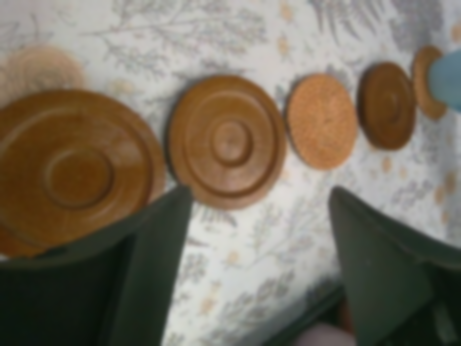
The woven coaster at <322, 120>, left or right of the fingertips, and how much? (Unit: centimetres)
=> right 6.0
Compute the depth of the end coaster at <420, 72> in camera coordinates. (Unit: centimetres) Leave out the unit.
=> 44.4
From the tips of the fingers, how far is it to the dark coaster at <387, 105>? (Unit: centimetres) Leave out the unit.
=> 30.0
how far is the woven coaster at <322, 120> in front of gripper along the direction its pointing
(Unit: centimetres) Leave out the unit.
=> 15.4
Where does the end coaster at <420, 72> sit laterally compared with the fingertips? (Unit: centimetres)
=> right 21.7
